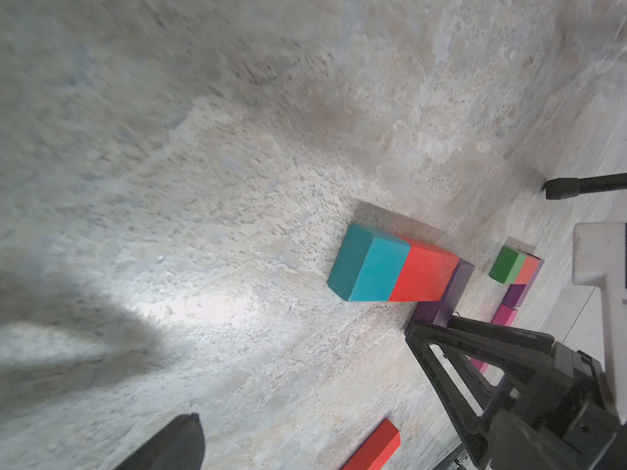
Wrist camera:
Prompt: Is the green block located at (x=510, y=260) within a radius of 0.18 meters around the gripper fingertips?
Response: no

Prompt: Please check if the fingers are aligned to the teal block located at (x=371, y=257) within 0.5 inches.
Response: no

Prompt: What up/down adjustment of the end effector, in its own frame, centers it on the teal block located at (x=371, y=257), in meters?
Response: 0.03 up

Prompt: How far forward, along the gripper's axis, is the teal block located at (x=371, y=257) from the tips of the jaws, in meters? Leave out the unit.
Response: 0.05

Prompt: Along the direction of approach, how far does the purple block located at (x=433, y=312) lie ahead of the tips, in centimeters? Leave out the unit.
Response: 10

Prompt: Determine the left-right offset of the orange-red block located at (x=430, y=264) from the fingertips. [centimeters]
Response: 4 right

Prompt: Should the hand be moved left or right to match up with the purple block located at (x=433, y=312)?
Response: right

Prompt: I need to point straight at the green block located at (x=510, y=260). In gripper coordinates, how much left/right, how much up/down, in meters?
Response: 0.15 right and 0.05 down

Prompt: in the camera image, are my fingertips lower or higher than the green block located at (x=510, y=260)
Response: lower

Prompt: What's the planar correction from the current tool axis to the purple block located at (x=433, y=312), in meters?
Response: 0.06 right and 0.04 down

